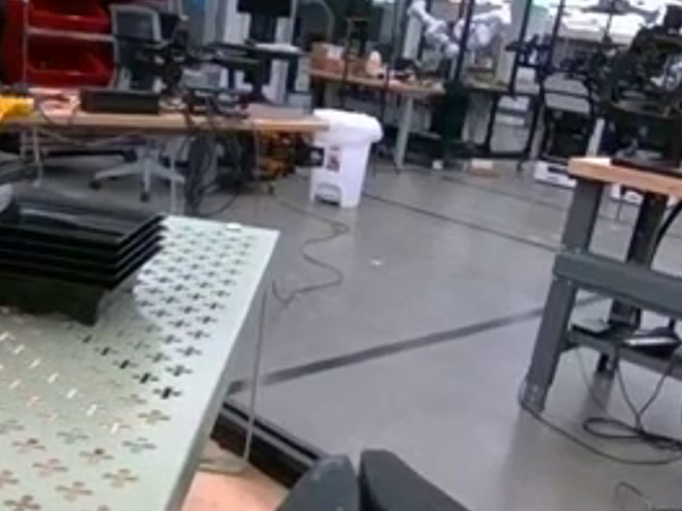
nearest to cam (pixel x=486, y=348|the box at x=50, y=245):
The box at x=50, y=245
spatial distance the box at x=50, y=245 to pixel x=522, y=317:
3.5 m
pixel x=32, y=478 distance from pixel x=615, y=473:
2.6 m
pixel x=522, y=317 to pixel x=32, y=478 depth separation:
3.5 m
distance pixel x=379, y=356 to pixel x=592, y=328:
0.7 m
more remote of pixel x=592, y=328 and pixel x=615, y=473:
Pixel x=592, y=328
pixel x=408, y=330 camera range:
3.2 m
